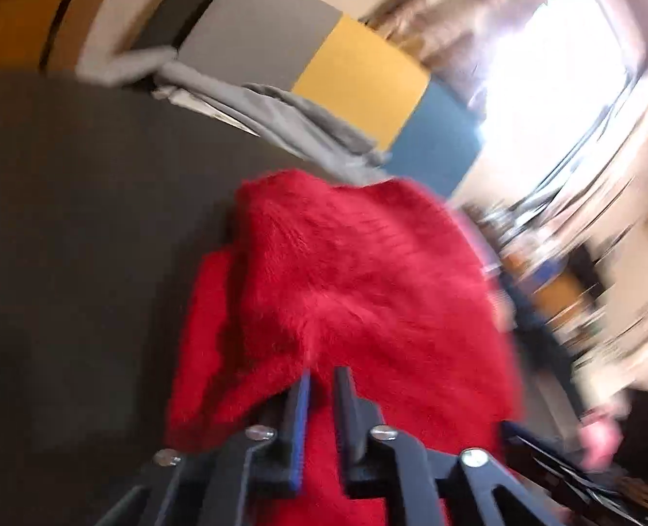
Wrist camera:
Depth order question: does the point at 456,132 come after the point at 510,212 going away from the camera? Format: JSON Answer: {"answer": false}
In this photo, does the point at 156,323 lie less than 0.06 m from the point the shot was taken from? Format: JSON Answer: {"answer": false}
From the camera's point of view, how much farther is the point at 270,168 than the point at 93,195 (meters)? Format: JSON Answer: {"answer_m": 0.195}
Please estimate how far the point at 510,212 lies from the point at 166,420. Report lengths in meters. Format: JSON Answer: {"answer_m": 1.995}
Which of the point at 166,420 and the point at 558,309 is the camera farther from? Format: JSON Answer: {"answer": "point at 558,309"}
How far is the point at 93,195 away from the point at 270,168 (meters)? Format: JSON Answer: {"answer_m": 0.234}
